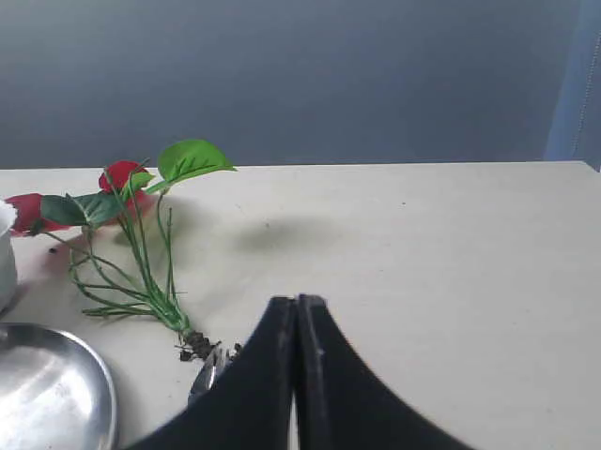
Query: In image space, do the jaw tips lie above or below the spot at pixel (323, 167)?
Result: Below.
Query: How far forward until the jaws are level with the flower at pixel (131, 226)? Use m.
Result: 0.350 meters.
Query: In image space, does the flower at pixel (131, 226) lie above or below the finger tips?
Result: Above.
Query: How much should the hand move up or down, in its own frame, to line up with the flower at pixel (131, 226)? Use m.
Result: 0.119 meters down.
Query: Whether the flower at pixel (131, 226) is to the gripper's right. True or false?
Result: False.
